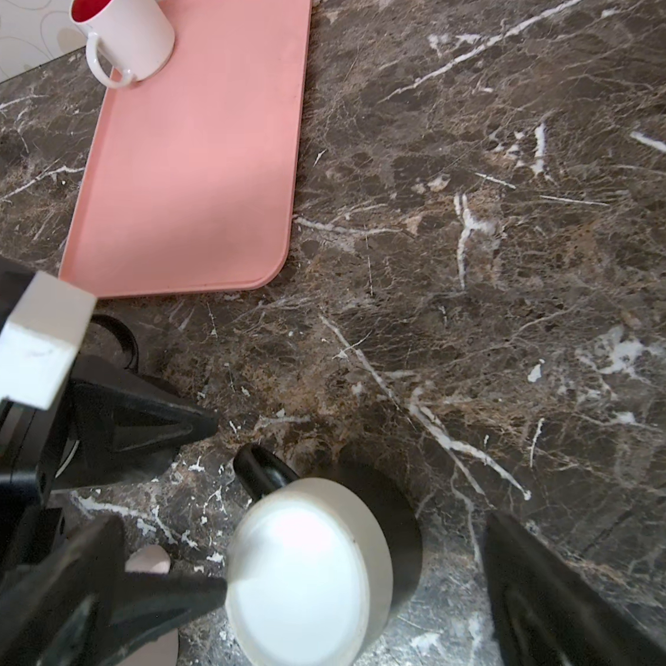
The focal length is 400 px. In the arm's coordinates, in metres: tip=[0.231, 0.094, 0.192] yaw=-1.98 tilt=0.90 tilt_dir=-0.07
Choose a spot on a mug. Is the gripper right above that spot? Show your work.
Mug: at (305, 576)
Where the gripper would land: (408, 493)
Gap right in the picture ≈ -0.031 m
Gap up in the picture ≈ -0.026 m
Picture right, in the arm's axes = (cos(yaw), sin(yaw)) = (cos(-1.98), sin(-1.98)) = (-0.398, -0.917)
Picture up, in the arm's axes = (-sin(yaw), cos(yaw)) = (0.917, -0.398)
Move = gap right × picture right + gap up × picture up = -0.031 × (-0.398, -0.917) + (-0.026) × (0.917, -0.398) = (-0.012, 0.039) m
Target = tip + move = (0.231, 0.094) + (-0.012, 0.039) = (0.219, 0.133) m
Distance to move = √((-0.012)² + 0.039²) = 0.041 m
Lined up (within 0.02 m)? 0.041 ≥ 0.02, so no
